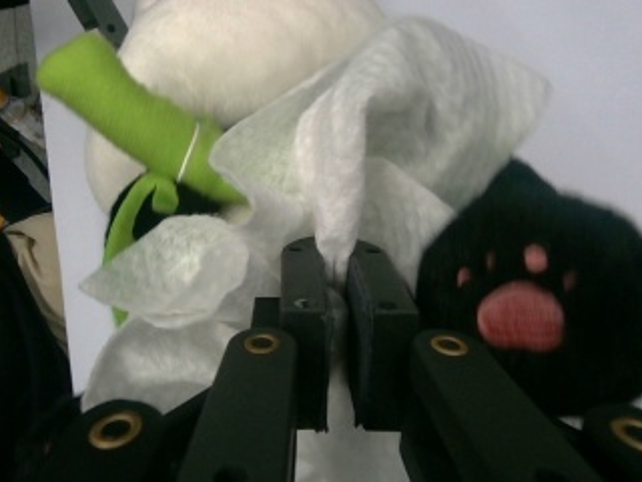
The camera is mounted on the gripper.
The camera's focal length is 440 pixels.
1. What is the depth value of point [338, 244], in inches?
3.9 inches
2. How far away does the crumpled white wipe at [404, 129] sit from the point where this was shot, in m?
0.109 meters
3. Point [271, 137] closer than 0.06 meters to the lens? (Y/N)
N
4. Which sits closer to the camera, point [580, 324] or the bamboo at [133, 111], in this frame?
point [580, 324]
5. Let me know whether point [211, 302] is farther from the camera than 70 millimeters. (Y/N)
Y
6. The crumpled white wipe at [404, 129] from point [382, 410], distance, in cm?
6.6 centimeters
